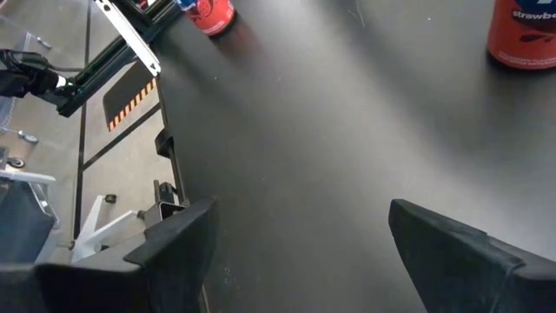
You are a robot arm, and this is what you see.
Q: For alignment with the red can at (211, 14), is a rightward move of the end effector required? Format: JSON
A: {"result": false}
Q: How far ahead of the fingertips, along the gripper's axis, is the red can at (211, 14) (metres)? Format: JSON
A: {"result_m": 0.379}
